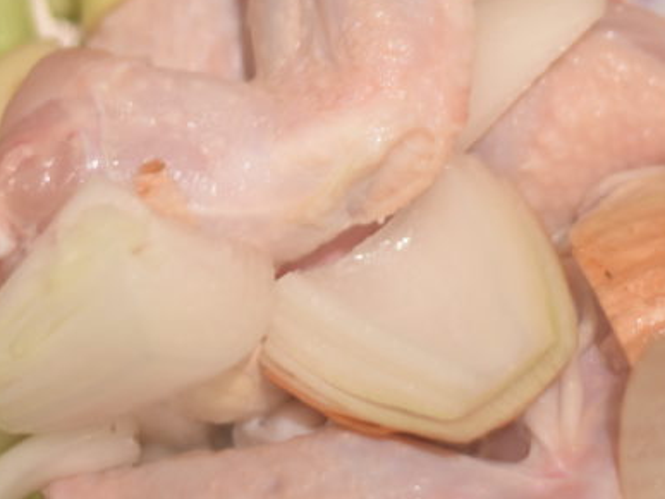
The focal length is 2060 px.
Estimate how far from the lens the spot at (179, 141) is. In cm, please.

Relative to the camera, the spot at (179, 141) sits at a depth of 37.1 cm.

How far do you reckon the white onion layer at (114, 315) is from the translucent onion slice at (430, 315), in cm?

Taking depth into account, the white onion layer at (114, 315) and the translucent onion slice at (430, 315) are 5.5 cm apart.

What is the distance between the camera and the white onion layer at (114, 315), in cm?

By my estimate, the white onion layer at (114, 315) is 35.3 cm from the camera.

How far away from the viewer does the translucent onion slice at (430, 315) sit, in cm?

Measured from the camera, the translucent onion slice at (430, 315) is 36.3 cm away.

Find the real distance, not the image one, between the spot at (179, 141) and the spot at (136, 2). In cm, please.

The segment joining the spot at (179, 141) and the spot at (136, 2) has a length of 5.6 cm.

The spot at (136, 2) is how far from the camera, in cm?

From the viewpoint of this photo, the spot at (136, 2) is 41.9 cm away.

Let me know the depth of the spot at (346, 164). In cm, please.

In camera coordinates, the spot at (346, 164) has a depth of 36.7 cm.

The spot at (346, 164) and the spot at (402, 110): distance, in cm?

distance from the spot at (346, 164) to the spot at (402, 110) is roughly 1.4 cm

